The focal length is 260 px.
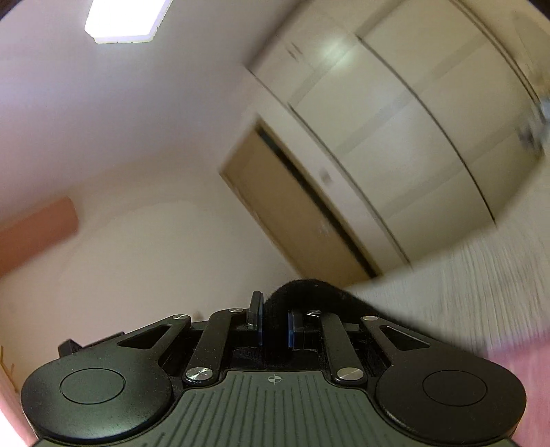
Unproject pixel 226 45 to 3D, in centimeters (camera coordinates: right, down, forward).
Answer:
(-42.2, -168.1, 170.6)

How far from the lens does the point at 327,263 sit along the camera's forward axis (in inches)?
94.52

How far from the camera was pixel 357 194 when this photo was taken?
78.27 inches

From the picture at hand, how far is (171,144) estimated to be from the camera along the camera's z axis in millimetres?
2434

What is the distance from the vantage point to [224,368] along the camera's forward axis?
62mm

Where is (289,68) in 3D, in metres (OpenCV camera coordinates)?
(0.120, -1.437, 1.800)

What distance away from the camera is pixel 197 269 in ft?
7.21

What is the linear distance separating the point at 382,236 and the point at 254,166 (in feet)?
4.41

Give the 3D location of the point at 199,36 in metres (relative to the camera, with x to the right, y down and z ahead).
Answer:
(-0.595, -1.600, 1.477)

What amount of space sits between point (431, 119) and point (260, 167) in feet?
5.16

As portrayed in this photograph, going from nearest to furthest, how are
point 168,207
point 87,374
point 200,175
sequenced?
point 87,374
point 168,207
point 200,175

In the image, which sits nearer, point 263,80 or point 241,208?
point 263,80

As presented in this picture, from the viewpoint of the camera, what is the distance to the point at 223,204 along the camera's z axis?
269.2cm

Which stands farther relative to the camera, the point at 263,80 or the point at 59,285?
the point at 263,80

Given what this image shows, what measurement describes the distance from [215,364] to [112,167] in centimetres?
267.2

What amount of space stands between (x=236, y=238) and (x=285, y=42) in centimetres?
195.2

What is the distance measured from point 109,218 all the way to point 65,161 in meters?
0.68

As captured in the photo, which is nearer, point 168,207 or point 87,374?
point 87,374

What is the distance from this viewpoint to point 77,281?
5.103ft

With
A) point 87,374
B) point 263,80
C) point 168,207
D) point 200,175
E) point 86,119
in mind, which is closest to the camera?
point 87,374

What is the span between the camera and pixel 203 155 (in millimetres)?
2675

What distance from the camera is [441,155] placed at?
1520mm

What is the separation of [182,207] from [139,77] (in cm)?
133.6
